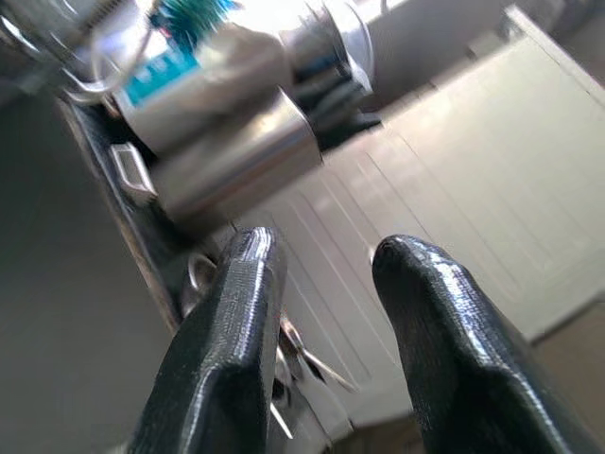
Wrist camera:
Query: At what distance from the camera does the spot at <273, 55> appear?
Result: Depth: 51.6 centimeters.
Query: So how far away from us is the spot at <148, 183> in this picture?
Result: Its depth is about 44.3 centimeters.
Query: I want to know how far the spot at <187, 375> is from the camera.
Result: 5.6 centimeters or so.
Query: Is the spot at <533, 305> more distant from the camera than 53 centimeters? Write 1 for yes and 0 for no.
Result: 1
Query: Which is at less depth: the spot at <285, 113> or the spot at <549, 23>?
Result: The spot at <285, 113> is closest.
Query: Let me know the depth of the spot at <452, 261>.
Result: I'd estimate 7.8 centimeters.
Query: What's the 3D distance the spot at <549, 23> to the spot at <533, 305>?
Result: My estimate is 75.1 centimeters.
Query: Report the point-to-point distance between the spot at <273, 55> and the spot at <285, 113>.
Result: Close to 8.0 centimeters.
